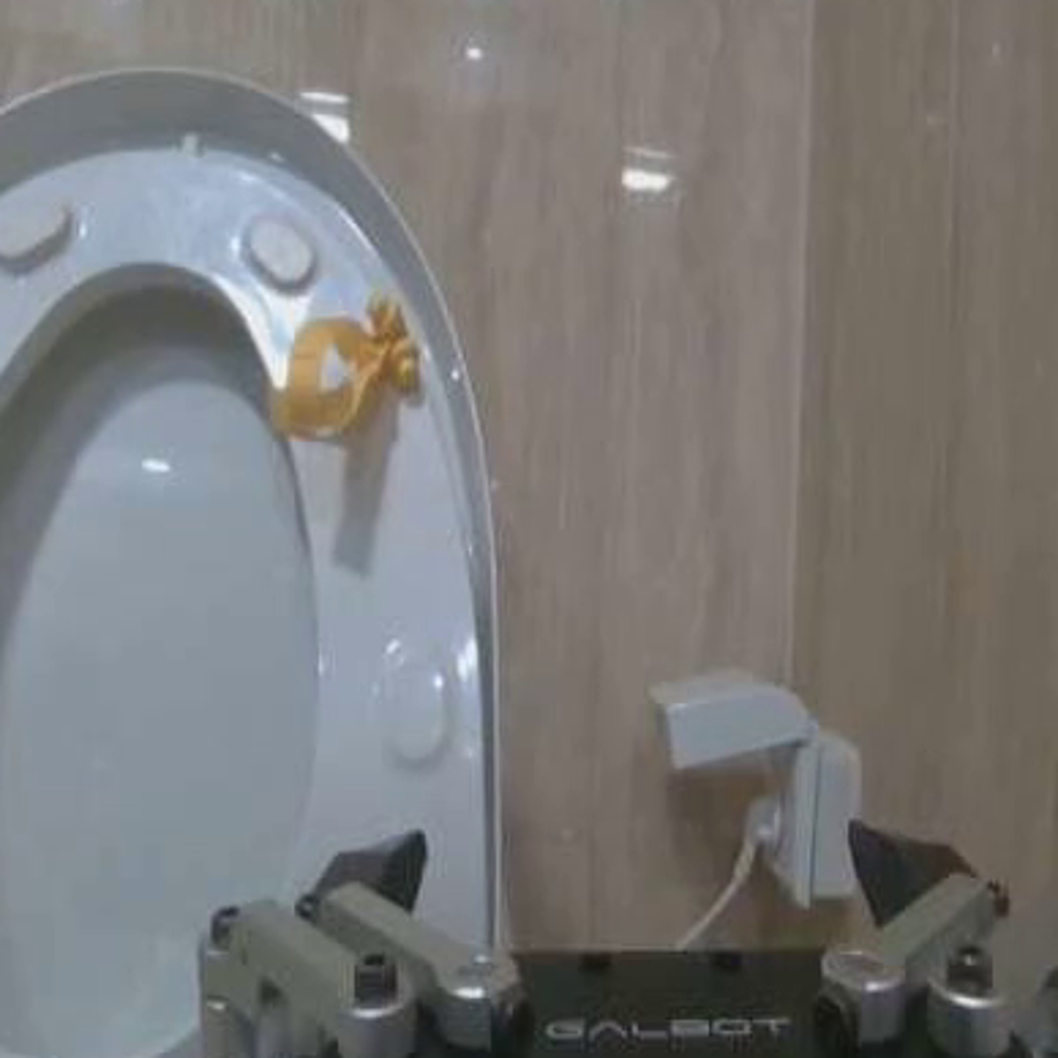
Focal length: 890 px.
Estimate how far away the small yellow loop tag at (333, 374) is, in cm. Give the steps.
Real size: about 7.2 cm
Opposite edges: (272, 397), (413, 346)
Apparent size = sqrt((413 - 272)^2 + (397 - 346)^2) = 150 px
Depth = focal length * real size / apparent size = 890 * 7.2 / 150 = 42.7 cm
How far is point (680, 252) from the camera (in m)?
0.80
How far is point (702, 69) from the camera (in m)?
0.82
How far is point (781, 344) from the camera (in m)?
0.81
